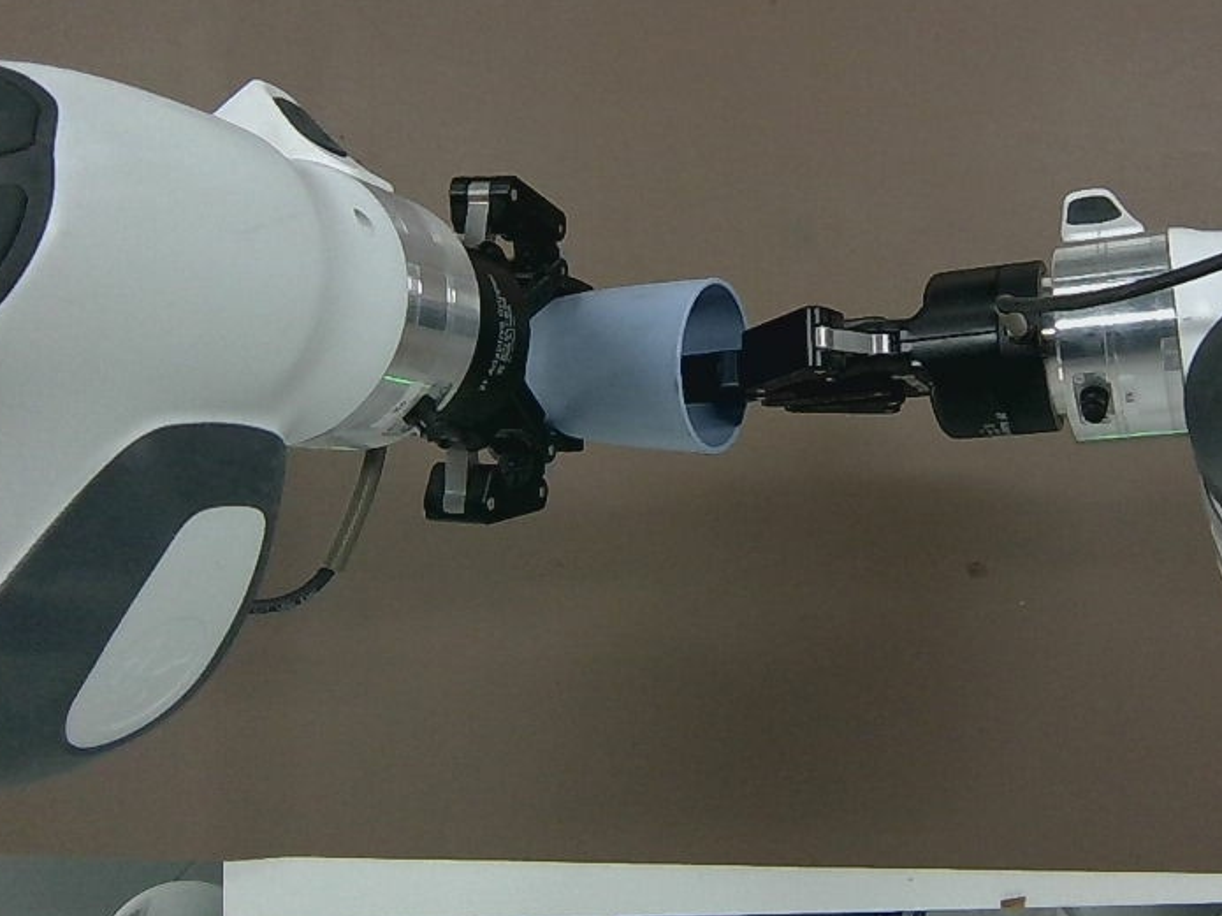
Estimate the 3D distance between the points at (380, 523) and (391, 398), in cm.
51.2
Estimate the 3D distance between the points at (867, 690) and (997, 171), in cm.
37.7
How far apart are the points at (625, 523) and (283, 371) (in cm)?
54.3
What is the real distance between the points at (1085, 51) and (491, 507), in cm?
58.8
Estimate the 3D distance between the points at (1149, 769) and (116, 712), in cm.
71.2
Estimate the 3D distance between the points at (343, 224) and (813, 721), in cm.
59.8
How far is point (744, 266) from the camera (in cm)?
85.3
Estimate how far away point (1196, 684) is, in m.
0.835
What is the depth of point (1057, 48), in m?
0.874
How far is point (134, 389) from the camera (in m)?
0.273
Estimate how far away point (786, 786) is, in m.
0.822
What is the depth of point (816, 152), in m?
0.866
